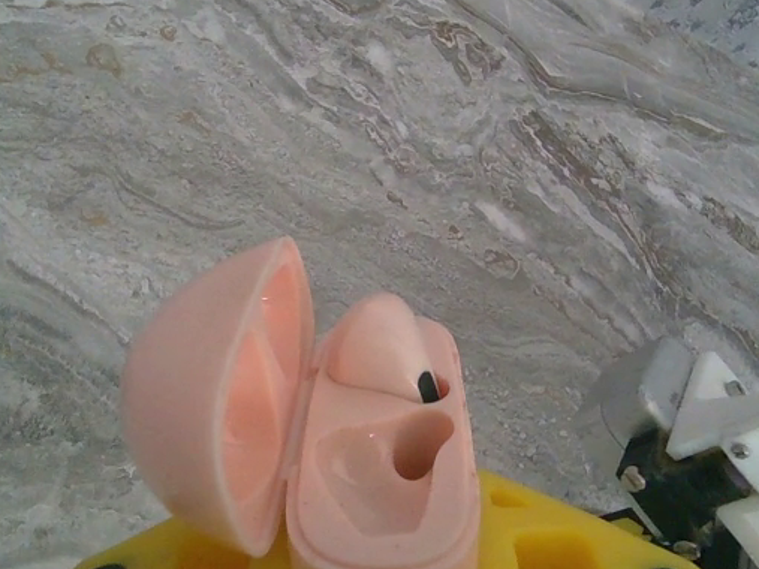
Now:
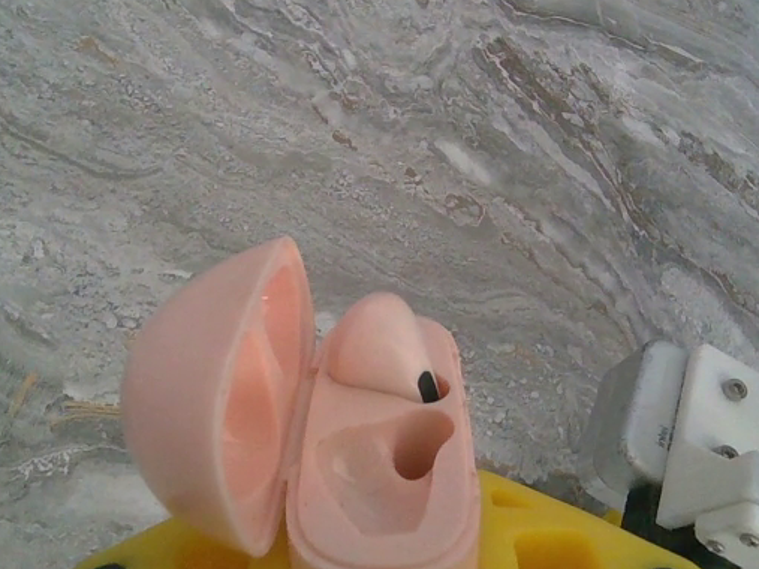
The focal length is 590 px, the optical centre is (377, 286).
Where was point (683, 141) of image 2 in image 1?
[705, 205]
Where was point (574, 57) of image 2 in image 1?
[602, 128]
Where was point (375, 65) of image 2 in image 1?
[423, 134]
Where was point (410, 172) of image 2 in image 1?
[454, 229]
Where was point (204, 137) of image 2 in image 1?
[279, 195]
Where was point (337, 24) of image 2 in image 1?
[392, 99]
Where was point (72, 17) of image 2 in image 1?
[176, 94]
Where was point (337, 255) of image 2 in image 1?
hidden
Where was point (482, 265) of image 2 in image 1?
[516, 314]
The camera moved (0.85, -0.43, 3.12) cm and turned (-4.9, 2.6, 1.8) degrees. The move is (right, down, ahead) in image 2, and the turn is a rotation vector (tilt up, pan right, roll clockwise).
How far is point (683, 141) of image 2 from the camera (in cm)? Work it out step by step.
Match in image 1: (705, 205)
Lens distortion: small
With the camera's turn undone = (705, 205) rotated by (4.9, -2.6, -1.8) degrees = (672, 146)
Shift in x = 672 − 683 = -11 px
Pixels from centre = 672 − 377 = 295 px
Depth = (focal length × move right − pixels from centre × move ahead) ÷ shift = (590 × 0.85 − 295 × 3.12) ÷ (-11) = (501.5 − 920.4) ÷ (-11) = -418.9 ÷ (-11) = 38.1 cm
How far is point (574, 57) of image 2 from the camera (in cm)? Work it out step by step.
Match in image 1: (602, 128)
Lens distortion: small
With the camera's turn undone = (602, 128) rotated by (4.9, -2.6, -1.8) degrees = (572, 69)
Shift in y = 69 − 57 = 12 px
Pixels from centre = 69 − 286 = -217 px
Depth = (focal length × move down − pixels from centre × move ahead) ÷ shift = (590 × (-0.43) − (-217) × 3.12) ÷ 12 = (-253.7 − (-677.04)) ÷ 12 = 423.34 ÷ 12 = 35.3 cm
